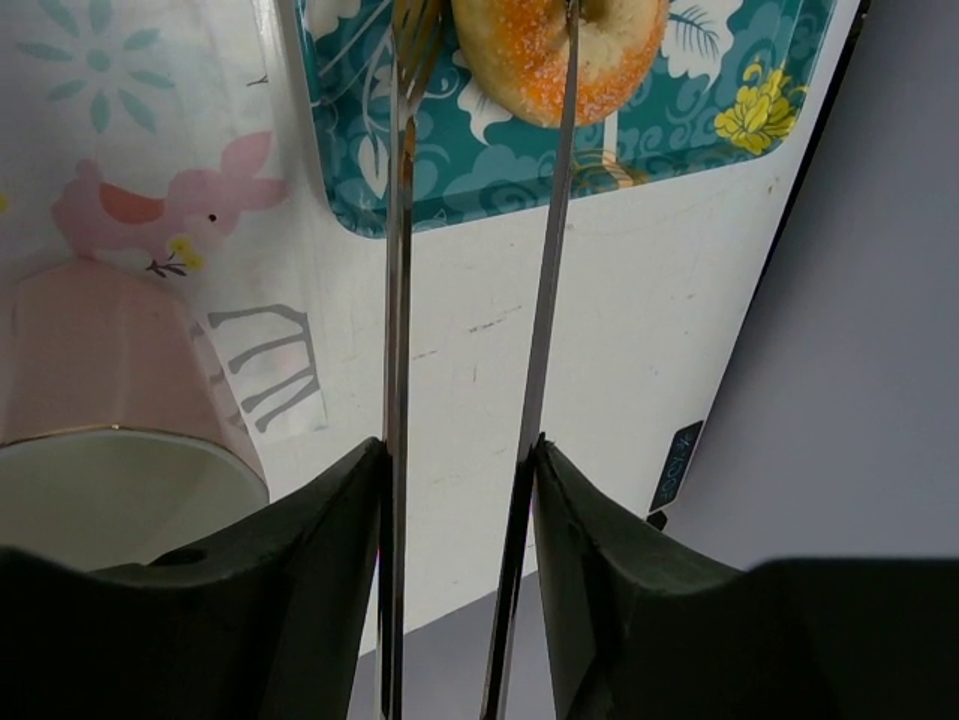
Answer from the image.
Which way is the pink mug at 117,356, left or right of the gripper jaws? left
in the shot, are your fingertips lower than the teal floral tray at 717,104 yes
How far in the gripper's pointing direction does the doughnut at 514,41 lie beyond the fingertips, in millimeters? 131
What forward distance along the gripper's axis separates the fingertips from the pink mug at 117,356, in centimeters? 1.7
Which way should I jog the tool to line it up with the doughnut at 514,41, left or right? right
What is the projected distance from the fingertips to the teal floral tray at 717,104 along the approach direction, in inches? 8.5
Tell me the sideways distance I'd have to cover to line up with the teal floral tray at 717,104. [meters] right 0.128
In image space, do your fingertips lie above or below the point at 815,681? above
